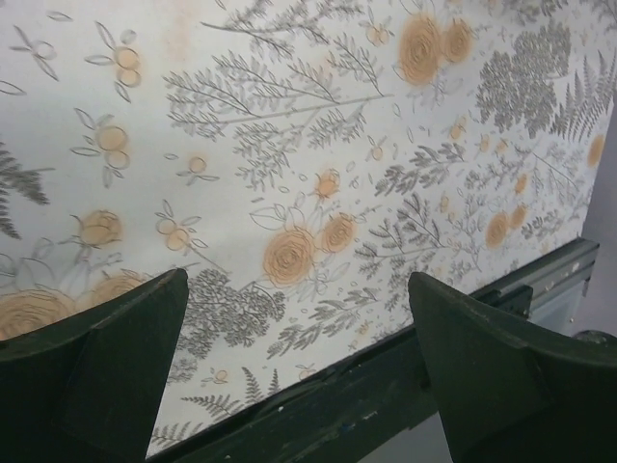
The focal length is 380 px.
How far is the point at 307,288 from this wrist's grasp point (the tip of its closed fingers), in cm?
12.4

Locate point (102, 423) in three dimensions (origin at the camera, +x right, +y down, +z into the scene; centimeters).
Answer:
(-4.6, 4.4, 8.8)

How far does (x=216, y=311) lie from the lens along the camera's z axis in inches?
9.23

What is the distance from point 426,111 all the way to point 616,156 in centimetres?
40.9

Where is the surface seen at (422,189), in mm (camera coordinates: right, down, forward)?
(100, -37, 311)

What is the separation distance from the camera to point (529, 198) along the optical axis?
420 mm

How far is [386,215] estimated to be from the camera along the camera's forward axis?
29.5 centimetres

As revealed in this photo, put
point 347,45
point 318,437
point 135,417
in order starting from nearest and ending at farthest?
1. point 135,417
2. point 347,45
3. point 318,437

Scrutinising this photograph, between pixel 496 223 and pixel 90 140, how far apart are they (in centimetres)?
37.5

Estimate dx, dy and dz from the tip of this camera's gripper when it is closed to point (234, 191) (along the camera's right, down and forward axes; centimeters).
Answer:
(-3.7, -4.3, 6.9)

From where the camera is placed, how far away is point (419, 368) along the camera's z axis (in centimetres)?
39.4

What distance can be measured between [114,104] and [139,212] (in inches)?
2.06

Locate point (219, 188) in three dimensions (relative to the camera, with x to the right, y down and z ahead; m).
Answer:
(-0.046, -0.026, 0.212)

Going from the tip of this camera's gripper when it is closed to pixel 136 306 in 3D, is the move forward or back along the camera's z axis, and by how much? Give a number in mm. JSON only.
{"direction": "back", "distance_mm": 44}

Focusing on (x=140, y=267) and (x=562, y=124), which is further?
(x=562, y=124)

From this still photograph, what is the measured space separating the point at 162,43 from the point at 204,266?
0.118 meters

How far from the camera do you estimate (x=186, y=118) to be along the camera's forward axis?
0.191 metres

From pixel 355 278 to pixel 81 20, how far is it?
0.755ft

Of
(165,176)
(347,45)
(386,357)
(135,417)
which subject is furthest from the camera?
(386,357)

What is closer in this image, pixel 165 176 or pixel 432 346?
pixel 432 346

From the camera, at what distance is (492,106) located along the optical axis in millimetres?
331

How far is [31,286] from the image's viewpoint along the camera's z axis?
17.5cm

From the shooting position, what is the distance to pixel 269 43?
0.669 ft

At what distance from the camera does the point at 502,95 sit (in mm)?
335

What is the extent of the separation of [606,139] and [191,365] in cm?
58.5

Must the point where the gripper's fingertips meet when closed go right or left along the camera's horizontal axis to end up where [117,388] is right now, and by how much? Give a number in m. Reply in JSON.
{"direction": "left", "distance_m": 0.045}

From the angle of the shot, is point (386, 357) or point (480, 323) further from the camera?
point (386, 357)
